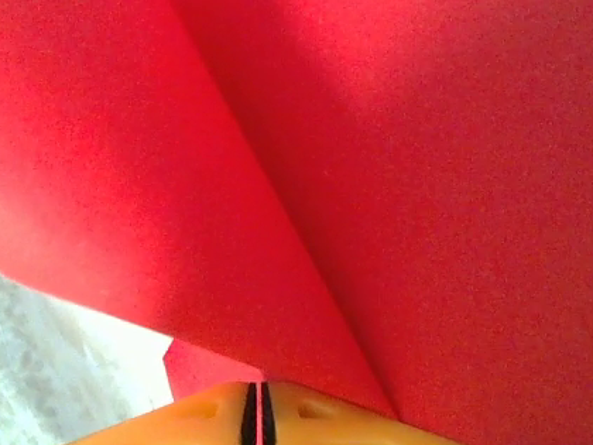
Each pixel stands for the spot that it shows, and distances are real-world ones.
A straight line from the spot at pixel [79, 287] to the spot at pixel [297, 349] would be 3.0cm long.
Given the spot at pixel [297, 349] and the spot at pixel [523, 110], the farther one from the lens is the spot at pixel [297, 349].
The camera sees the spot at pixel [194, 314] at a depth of 7.1cm.
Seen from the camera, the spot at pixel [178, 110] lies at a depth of 7.1cm.
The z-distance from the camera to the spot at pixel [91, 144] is 6.4cm.
